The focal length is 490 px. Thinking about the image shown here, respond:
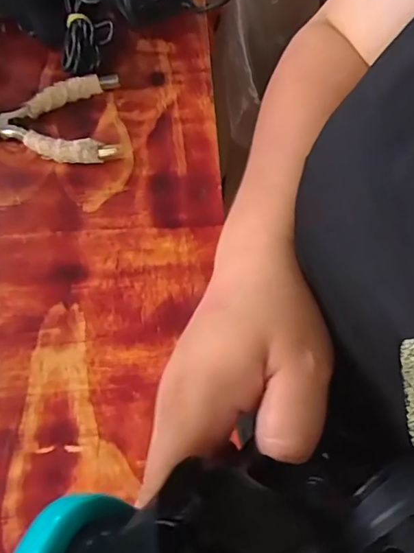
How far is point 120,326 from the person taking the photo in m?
0.323

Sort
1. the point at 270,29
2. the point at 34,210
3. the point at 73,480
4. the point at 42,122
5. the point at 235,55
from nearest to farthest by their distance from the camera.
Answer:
the point at 73,480 < the point at 34,210 < the point at 42,122 < the point at 235,55 < the point at 270,29

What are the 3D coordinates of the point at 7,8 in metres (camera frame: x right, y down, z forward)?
(-0.181, -0.246, 0.467)

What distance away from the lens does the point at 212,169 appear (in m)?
0.382

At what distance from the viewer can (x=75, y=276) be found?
0.342 metres

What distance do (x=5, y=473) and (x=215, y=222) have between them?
0.204 metres

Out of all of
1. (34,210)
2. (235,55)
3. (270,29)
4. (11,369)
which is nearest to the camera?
(11,369)

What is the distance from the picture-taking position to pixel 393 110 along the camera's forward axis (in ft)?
0.602

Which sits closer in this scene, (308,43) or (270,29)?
(308,43)

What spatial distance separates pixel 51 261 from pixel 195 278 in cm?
10.0

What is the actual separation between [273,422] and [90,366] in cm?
16.1

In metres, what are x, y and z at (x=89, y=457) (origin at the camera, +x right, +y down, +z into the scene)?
(-0.064, 0.101, 0.283)

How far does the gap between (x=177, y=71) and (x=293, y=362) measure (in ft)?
1.126

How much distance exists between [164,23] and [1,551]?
0.445 meters

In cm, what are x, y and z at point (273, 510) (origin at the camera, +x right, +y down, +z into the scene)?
(2.2, 7.6, 16.0)

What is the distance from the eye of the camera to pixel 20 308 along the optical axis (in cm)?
33.3

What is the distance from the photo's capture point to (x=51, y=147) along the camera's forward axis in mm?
387

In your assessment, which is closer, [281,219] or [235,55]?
[281,219]

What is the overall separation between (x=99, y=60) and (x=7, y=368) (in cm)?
26.4

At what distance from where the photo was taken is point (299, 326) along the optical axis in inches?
7.53

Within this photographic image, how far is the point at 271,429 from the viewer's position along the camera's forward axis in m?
0.179

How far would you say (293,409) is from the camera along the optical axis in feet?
0.587

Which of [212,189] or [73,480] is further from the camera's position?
[212,189]
